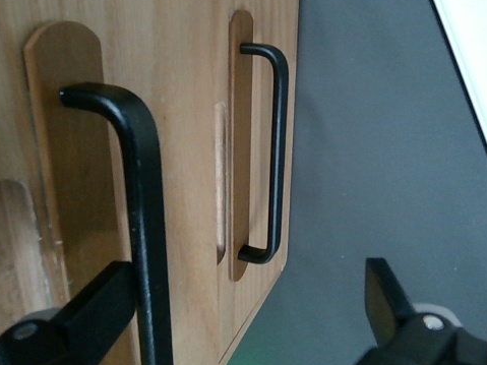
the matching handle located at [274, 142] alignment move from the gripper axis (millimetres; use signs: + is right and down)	12, -29
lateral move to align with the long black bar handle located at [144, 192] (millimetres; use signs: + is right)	-34
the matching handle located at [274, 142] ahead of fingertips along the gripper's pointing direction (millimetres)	127
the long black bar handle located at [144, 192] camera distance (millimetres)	136
